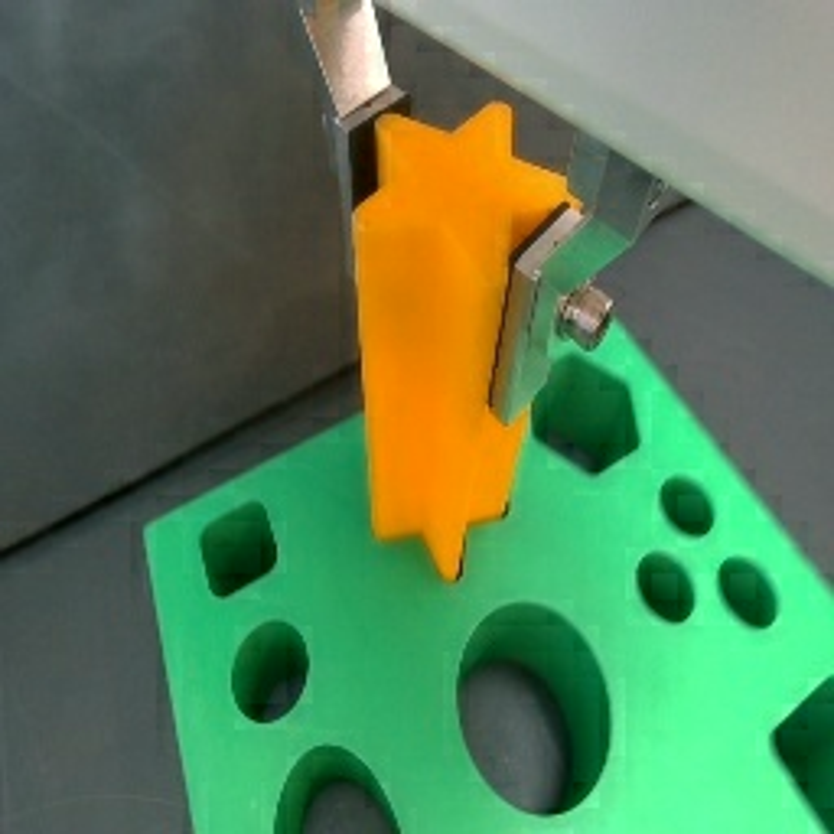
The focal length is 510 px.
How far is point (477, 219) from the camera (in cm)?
11.6
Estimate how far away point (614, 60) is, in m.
0.07
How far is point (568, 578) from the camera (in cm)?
18.8
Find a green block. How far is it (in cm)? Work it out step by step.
Position in the image: (682, 640)
Edges: (154, 581), (822, 581)
Size in the image = 822 - 154 = 668 px
Real size ≈ 24.7 cm
Distance = focal length · real size / size in the image = 510 · 24.7 / 668 = 18.9 cm
